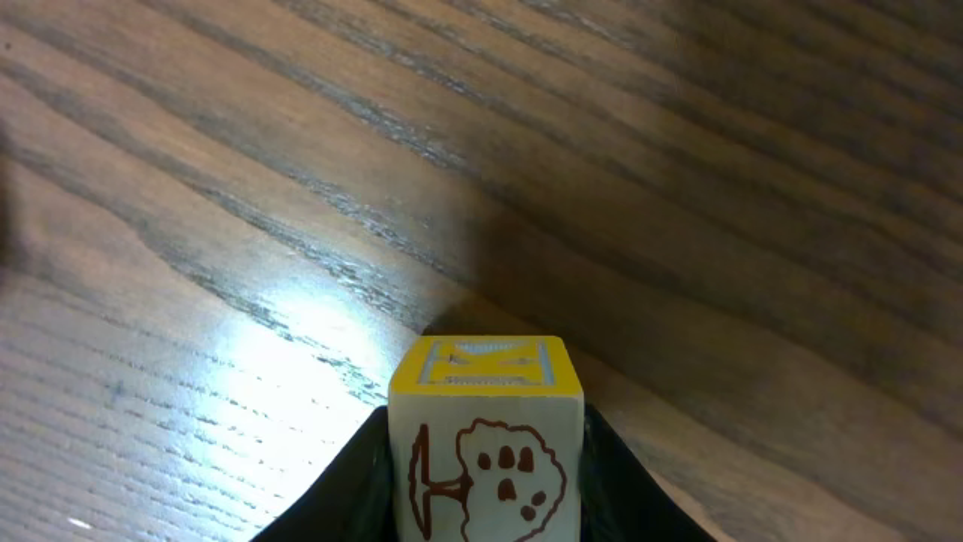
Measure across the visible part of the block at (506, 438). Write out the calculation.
Real size ≈ 3.0 cm
Edges: (390, 438), (581, 438)
Size in pixels = 581 − 390 = 191 px
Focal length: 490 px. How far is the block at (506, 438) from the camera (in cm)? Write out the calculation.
Distance from the camera = focal length × real size / size in pixels = 490 × 3.0 / 191 = 7.7 cm
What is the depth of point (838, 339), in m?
0.104
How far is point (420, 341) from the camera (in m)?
0.098
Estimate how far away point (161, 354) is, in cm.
10.6
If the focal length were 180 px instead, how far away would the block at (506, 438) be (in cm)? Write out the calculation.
Distance from the camera = focal length × real size / size in pixels = 180 × 3.0 / 191 = 2.8 cm
